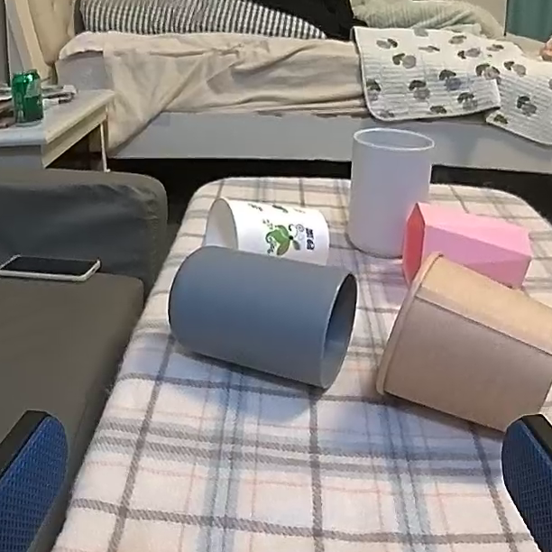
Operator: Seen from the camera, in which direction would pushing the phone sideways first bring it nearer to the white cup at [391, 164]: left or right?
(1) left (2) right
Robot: (2)
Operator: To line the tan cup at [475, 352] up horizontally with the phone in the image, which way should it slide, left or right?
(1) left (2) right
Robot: (1)
